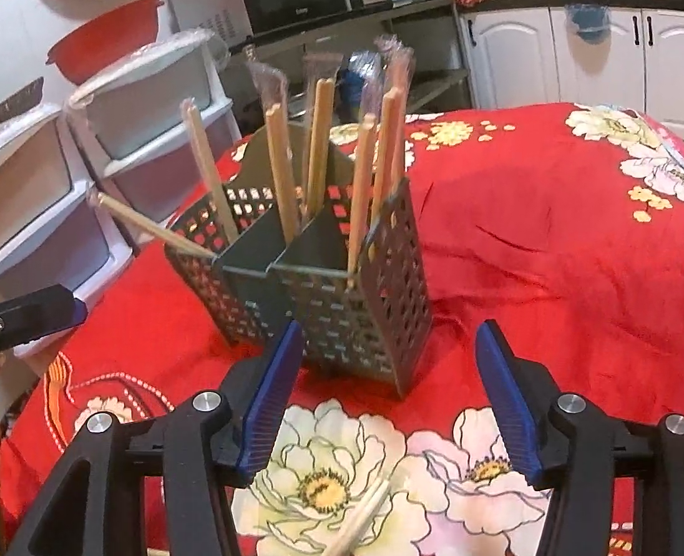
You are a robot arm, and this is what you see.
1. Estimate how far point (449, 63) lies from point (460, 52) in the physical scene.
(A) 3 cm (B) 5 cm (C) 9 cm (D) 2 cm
(C)
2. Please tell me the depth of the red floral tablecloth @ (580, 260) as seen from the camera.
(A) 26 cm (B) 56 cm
(A)
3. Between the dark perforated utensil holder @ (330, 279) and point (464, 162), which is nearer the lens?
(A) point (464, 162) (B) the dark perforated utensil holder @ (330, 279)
(B)
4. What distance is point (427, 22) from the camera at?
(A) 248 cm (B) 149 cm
(B)
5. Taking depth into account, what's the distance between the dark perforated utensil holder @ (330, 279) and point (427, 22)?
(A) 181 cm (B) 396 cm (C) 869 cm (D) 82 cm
(A)
